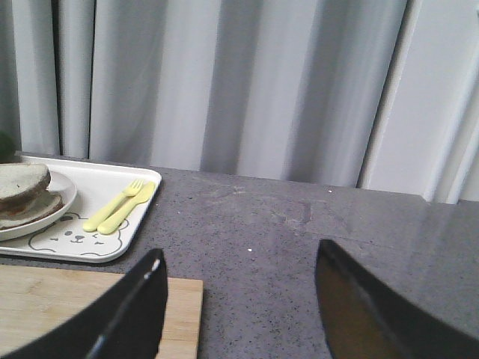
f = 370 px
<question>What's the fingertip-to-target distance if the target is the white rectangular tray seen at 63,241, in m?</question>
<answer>0.435</answer>
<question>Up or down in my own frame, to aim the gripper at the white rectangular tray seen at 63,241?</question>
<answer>down</answer>
